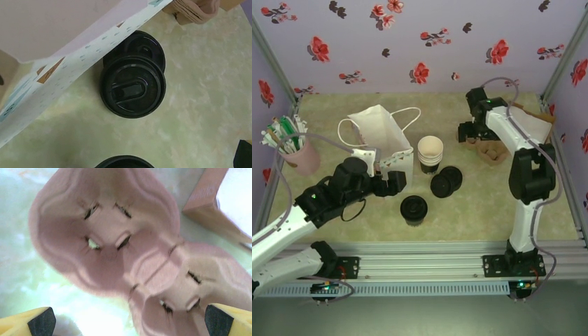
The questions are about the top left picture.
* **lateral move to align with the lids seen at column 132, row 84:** Right: 0.024 meters
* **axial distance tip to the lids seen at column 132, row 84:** 0.197 meters
